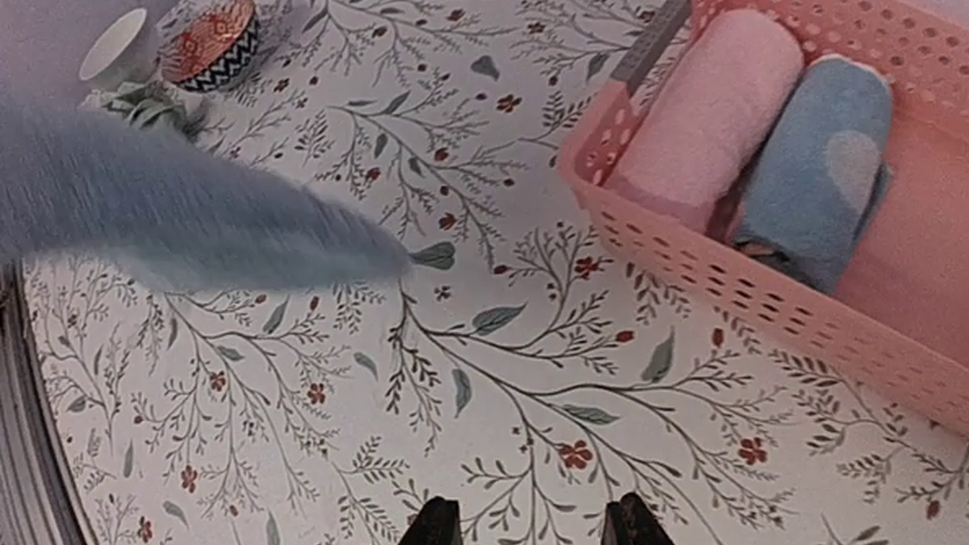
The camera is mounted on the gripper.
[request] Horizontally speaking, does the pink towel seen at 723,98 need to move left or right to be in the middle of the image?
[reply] Left
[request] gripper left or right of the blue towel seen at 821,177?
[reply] Left
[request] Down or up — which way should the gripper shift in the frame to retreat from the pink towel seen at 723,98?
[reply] Down
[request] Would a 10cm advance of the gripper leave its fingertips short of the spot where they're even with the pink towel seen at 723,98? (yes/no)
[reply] Yes
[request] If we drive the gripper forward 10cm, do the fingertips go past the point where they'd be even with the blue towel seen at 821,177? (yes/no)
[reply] No
